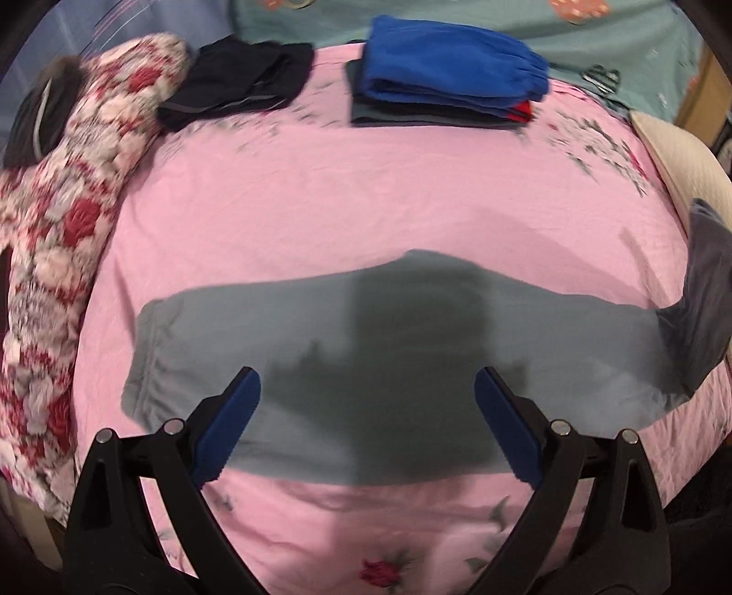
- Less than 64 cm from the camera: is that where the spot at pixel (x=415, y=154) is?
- Yes.
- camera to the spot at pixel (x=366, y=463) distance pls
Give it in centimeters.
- In camera coordinates, the spot at pixel (x=366, y=463) has a depth of 16.3 cm.
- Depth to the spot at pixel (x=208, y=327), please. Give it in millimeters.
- The estimated depth of the spot at pixel (x=208, y=327) from the camera is 202 mm.
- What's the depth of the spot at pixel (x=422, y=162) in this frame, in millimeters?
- Looking through the camera, the spot at pixel (x=422, y=162) is about 286 mm away.
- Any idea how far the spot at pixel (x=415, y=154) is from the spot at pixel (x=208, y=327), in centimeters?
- The Euclidean distance from the spot at pixel (x=415, y=154) to the spot at pixel (x=208, y=327) measures 27.7 cm.
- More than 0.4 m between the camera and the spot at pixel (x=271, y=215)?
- No.
